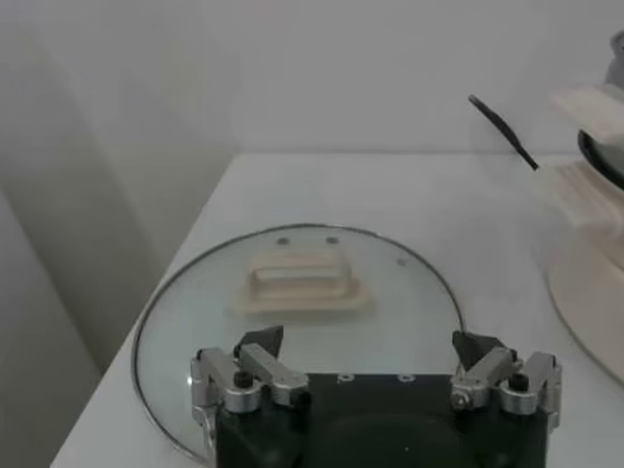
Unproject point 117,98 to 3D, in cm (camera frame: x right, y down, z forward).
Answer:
(-28.1, -19.7, 63.1)

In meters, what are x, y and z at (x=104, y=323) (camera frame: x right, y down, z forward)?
(-0.431, 0.188, 0.909)

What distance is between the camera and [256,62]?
23.25 inches

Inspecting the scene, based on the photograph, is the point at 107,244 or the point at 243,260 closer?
the point at 243,260

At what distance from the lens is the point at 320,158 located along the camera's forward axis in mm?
641

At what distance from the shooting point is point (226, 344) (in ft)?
1.160

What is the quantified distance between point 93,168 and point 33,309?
0.757 feet

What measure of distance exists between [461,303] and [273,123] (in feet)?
1.300

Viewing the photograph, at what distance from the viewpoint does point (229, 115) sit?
634mm

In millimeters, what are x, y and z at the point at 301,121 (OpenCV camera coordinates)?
(-14, -169, 634)

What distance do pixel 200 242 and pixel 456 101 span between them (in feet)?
1.354

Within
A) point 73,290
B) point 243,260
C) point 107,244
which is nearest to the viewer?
point 243,260

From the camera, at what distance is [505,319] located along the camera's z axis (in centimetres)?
36.6

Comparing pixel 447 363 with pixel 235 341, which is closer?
pixel 447 363

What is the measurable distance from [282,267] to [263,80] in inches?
13.89

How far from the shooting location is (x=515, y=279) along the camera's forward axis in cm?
40.7

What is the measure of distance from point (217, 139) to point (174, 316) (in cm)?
35.0

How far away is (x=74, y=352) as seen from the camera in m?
0.740

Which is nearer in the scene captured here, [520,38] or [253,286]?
[253,286]

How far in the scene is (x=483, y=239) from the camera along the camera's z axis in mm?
463

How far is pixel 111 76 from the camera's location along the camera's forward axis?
61.4 cm

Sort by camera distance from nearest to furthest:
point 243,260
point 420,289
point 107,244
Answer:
point 420,289, point 243,260, point 107,244

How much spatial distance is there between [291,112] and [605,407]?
52.0 centimetres
